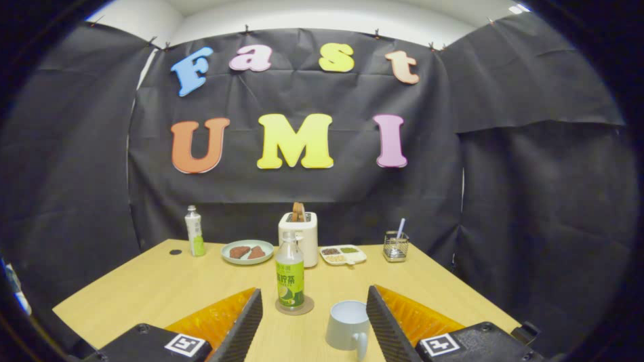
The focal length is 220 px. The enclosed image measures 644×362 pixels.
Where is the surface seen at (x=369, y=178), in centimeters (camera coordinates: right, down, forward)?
(22.1, -1.5, 99.8)

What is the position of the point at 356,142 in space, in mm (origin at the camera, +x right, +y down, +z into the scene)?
(163, -212, 1007)

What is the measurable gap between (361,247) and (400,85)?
983 millimetres

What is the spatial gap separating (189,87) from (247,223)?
0.895 metres

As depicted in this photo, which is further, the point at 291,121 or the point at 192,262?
the point at 291,121

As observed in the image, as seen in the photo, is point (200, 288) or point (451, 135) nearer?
point (200, 288)

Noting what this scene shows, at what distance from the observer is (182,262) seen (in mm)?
602

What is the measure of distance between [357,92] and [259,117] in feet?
1.655

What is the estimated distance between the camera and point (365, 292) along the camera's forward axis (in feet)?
1.555

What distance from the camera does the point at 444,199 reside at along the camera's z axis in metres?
1.017

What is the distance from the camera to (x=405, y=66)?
1.031m

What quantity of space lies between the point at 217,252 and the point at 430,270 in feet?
2.565

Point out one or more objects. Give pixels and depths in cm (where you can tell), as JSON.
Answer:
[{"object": "wire holder", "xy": [395, 246]}, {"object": "table", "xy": [149, 288], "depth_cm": 37.2}, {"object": "white toaster", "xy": [298, 237]}, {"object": "smaller bottle", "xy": [194, 230], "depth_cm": 68.0}, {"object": "round coaster", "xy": [306, 306], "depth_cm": 40.9}, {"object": "small divided dish", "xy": [343, 254], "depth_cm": 73.6}]

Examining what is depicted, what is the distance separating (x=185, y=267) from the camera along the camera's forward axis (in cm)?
56.7

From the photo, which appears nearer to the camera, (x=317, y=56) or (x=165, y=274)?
(x=165, y=274)

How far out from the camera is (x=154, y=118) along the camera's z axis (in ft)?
2.798

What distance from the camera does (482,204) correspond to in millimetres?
867

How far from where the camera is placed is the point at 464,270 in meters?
0.916
